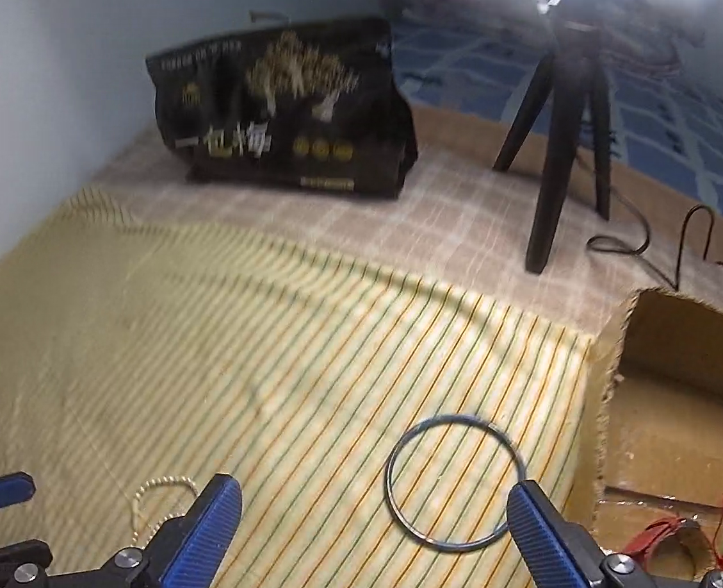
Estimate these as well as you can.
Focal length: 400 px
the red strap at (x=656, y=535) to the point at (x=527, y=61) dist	793 millimeters
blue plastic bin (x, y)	not in view
